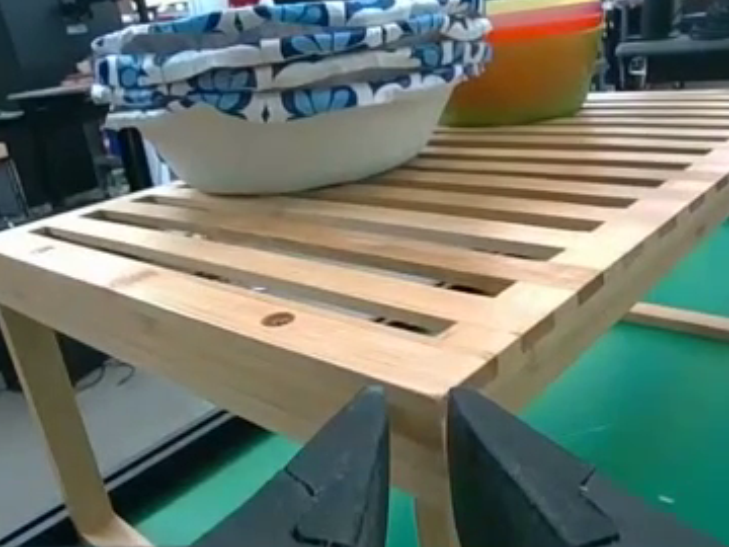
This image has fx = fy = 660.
Question: Say which is nearer to the lens: the surface at [673, 426] or the surface at [67, 110].
Answer: Looks like the surface at [673, 426].

Question: How far back from the lens is the surface at [175, 481]? Round it.
Answer: I'd say 15 in.

Question: distance from camera to the surface at [543, 286]? Round it.
Answer: Estimated at 6 in.

Question: Quick one: the surface at [454, 462] or the surface at [274, 118], which is farther out from the camera?
Answer: I'd go with the surface at [274, 118].

